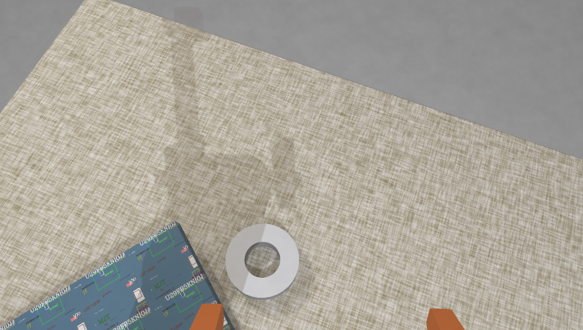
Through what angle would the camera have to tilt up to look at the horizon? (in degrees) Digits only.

67

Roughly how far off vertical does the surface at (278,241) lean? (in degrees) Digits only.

90

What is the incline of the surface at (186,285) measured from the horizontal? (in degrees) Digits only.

9

